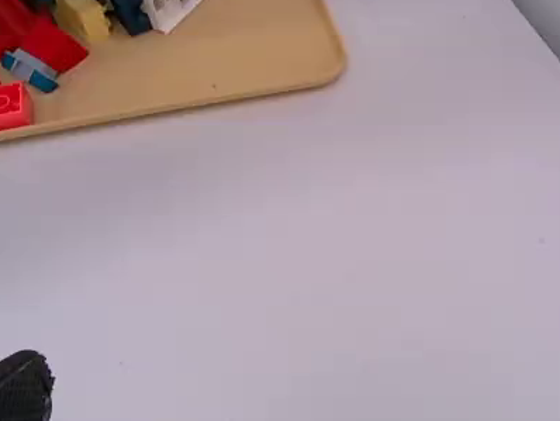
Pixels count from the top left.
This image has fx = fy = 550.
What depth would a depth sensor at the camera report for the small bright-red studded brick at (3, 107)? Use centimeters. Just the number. 40.2
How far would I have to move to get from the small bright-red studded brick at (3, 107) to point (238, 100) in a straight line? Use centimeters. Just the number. 17.0
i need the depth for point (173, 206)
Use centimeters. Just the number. 38.6
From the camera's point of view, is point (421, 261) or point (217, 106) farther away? point (217, 106)
